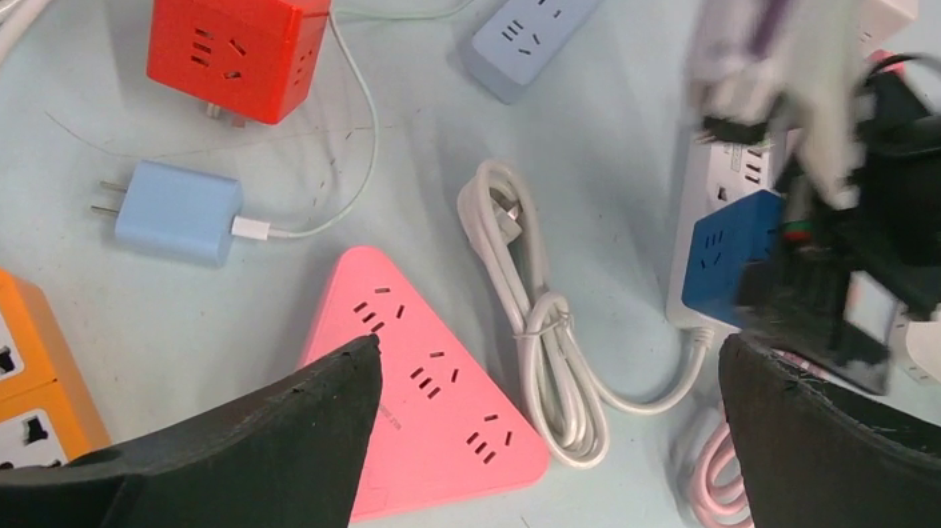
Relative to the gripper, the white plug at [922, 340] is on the right.
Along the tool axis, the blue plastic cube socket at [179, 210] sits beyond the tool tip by 11.3 cm.
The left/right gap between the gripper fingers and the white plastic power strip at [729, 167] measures 12.2 cm to the right.
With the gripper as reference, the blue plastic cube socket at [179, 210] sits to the left.
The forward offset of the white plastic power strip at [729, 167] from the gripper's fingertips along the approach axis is 23.2 cm.
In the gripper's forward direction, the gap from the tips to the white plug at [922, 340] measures 16.9 cm.
